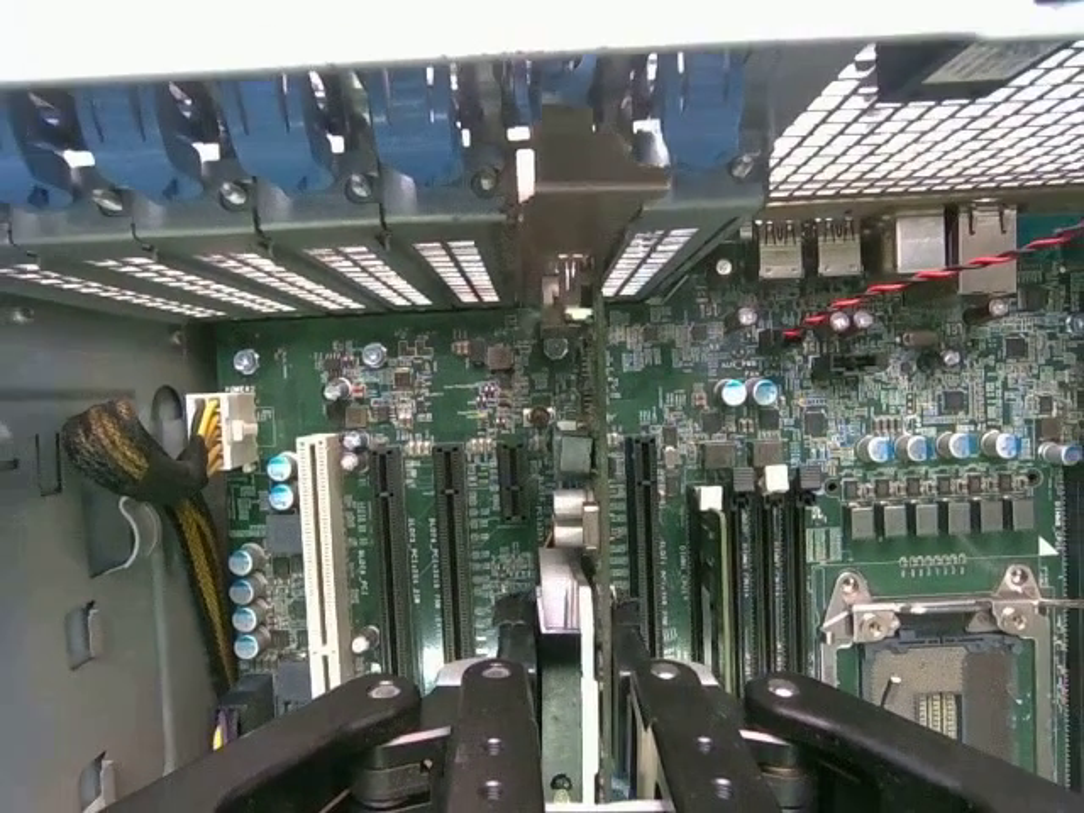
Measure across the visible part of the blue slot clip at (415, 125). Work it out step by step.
Real span ≈ 1.1 cm
Opposite edges: (375, 132), (454, 120)
Span in pixels = √((454 - 375)² + (132 - 120)²) = 80 px
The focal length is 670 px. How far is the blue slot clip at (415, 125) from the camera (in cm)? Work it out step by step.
Distance from the camera = focal length · real span / span in pixels = 670 · 1.1 / 80 = 9.2 cm
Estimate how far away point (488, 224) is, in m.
0.112
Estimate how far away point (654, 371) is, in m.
0.218
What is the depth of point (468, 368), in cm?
21.8
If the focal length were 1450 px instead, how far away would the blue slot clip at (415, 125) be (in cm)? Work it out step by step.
Distance from the camera = focal length · real span / span in pixels = 1450 · 1.1 / 80 = 19.9 cm
